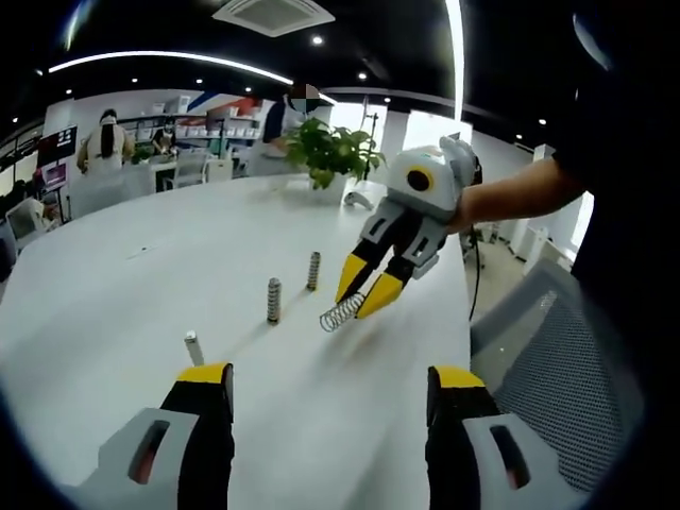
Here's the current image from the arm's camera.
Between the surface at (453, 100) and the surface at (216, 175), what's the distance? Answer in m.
approx. 4.793 m

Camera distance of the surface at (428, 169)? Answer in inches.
approx. 7.0 in

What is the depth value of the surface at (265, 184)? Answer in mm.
approx. 1074 mm

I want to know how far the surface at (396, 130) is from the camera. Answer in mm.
approx. 4550 mm

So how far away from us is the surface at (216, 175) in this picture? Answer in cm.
approx. 254.4 cm

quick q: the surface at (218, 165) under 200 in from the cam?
yes

